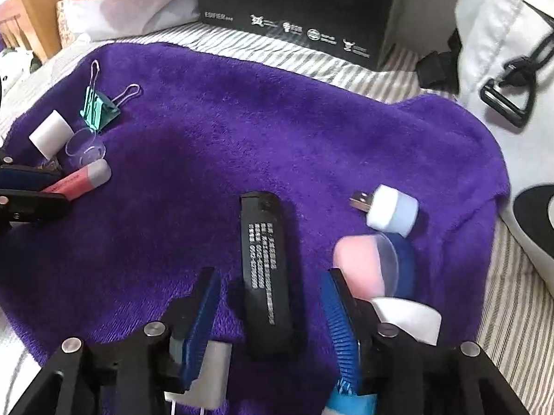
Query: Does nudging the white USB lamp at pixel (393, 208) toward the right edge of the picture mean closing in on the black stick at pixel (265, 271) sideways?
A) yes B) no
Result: B
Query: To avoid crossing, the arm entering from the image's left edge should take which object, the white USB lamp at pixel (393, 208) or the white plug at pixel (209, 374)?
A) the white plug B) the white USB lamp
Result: A
